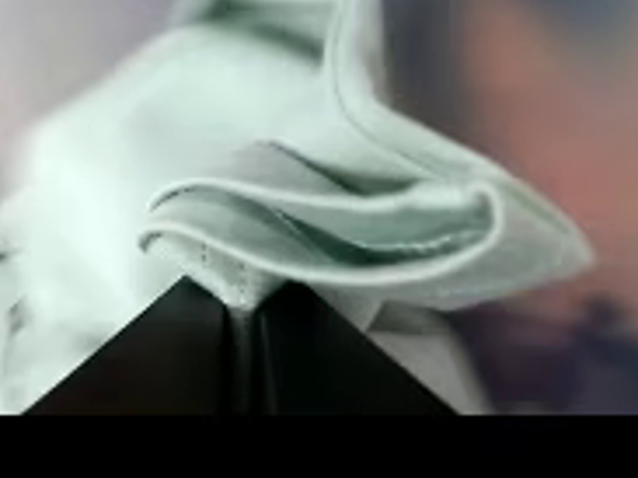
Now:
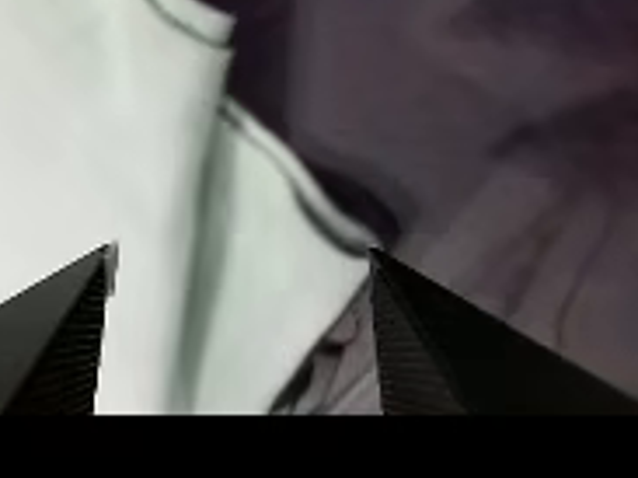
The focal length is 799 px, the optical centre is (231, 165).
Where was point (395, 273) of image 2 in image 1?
on the gripper
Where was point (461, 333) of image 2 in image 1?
on the gripper
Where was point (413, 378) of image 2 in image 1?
on the gripper
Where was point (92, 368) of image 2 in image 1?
on the gripper
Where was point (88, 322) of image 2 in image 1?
on the gripper
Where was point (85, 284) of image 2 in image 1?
on the gripper
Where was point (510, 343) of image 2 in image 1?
on the gripper
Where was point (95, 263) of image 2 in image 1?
on the gripper
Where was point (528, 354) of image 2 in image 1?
on the gripper
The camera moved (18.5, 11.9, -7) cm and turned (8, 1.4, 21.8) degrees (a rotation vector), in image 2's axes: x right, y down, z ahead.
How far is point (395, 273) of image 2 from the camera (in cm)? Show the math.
Match in image 1: it moves with the camera, so can't triangulate
Depth ≈ 18.1 cm
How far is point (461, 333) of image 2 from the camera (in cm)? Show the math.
Match in image 1: it moves with the camera, so can't triangulate
Depth ≈ 15.0 cm
